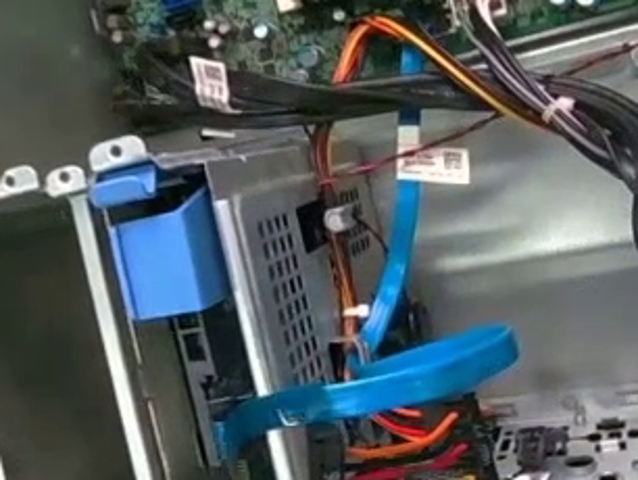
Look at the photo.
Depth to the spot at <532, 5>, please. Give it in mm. 305 millimeters
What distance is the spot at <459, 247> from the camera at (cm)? 35.0 centimeters
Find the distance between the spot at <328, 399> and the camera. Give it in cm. 17.8 centimeters
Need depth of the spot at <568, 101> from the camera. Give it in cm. 25.6 centimeters
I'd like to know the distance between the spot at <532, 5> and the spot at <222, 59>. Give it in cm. 12.8 centimeters
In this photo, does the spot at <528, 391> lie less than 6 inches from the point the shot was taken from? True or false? false
